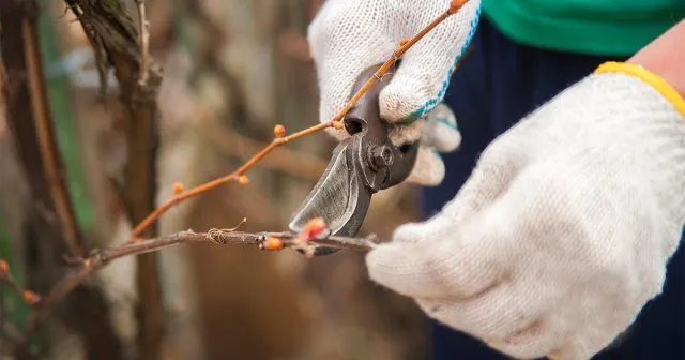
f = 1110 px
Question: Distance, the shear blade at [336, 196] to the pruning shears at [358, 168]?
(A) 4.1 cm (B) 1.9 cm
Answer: B

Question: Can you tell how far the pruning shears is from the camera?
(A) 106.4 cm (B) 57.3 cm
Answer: B

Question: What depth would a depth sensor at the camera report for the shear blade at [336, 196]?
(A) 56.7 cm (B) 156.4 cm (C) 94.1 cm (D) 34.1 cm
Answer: A

